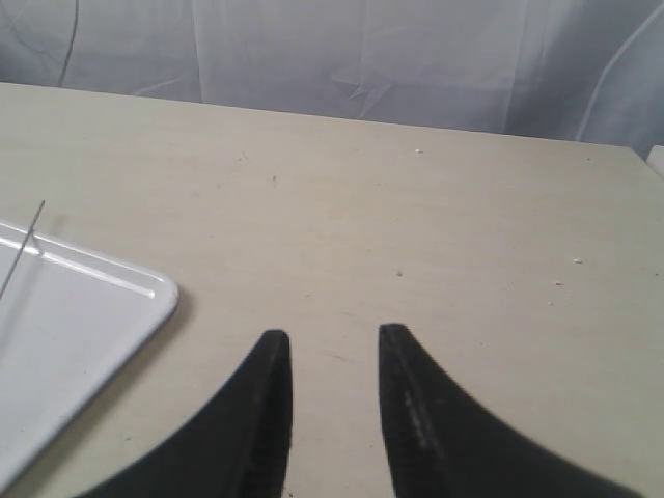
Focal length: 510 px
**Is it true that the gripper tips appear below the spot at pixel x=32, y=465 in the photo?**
no

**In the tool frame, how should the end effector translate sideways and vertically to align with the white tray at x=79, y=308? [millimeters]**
left: 175 / down: 105

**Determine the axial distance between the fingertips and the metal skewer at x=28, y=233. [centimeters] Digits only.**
29.5

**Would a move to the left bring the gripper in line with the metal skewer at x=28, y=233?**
yes

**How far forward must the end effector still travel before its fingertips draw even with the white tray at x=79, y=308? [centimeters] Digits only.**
22.0

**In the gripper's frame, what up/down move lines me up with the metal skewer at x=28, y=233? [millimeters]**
down: 78

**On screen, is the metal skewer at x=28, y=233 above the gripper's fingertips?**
yes

